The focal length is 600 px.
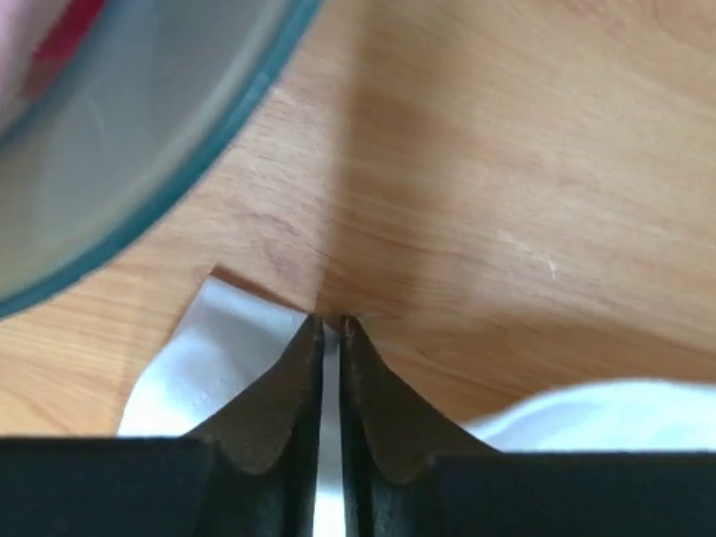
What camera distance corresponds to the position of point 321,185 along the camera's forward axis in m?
0.133

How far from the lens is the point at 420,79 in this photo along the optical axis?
0.396 ft

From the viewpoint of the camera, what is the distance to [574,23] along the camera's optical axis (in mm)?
113

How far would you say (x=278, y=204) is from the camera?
0.136 m

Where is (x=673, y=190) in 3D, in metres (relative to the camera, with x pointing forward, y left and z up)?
(0.127, -0.066, 0.016)

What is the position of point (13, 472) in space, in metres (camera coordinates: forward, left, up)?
(0.032, 0.019, -0.011)

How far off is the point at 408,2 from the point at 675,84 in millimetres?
54

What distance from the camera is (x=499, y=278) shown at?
14.0 centimetres

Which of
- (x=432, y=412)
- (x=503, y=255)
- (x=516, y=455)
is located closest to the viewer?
(x=516, y=455)

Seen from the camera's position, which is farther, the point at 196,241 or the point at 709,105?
the point at 196,241

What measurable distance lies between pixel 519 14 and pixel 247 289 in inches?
3.38

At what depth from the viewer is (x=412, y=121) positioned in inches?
4.92

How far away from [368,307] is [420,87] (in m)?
0.054

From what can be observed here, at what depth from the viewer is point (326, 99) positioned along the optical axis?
124 mm

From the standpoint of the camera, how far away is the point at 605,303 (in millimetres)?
140

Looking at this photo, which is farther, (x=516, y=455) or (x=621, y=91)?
(x=621, y=91)

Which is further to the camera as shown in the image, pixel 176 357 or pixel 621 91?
pixel 176 357

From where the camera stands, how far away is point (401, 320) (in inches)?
5.81

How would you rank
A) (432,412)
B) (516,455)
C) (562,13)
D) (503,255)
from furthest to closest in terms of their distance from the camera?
(503,255)
(562,13)
(432,412)
(516,455)

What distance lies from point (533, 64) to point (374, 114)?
0.107ft

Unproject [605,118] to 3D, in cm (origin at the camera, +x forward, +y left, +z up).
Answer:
(12.1, -4.9, 3.0)

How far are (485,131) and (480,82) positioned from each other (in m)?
0.010

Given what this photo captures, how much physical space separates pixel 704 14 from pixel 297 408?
10.1 cm
